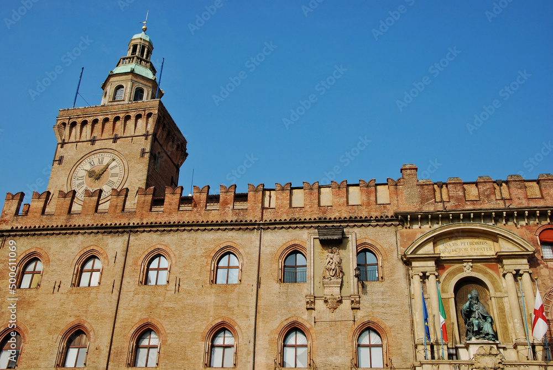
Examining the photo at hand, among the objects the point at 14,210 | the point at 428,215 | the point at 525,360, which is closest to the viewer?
the point at 525,360

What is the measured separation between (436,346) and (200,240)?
1069cm

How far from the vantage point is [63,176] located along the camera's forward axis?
3036cm

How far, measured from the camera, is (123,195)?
88.6ft

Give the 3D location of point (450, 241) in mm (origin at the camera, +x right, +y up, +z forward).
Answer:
(7019, -2276, 22828)

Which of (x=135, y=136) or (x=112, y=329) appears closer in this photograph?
(x=112, y=329)

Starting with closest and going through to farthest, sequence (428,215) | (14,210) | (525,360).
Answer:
(525,360) → (428,215) → (14,210)

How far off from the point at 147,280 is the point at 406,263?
11007 millimetres

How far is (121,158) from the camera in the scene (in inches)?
1198

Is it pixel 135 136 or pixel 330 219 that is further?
pixel 135 136

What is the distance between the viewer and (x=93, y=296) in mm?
24281

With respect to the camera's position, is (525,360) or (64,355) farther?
(64,355)

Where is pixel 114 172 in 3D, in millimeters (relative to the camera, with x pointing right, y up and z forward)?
(-8626, 676, 30062)

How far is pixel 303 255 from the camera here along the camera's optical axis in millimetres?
23922

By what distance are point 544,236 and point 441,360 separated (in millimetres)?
7074

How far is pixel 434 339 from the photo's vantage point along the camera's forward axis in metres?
20.8

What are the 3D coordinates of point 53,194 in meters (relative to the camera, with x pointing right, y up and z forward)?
(-11.71, -0.52, 29.75)

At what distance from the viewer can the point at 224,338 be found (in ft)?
74.5

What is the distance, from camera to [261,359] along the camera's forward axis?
71.5 ft

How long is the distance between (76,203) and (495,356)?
20.8m

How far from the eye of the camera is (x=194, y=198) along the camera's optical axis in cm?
2602

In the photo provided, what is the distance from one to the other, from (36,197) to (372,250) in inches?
649

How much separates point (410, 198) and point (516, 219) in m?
4.29
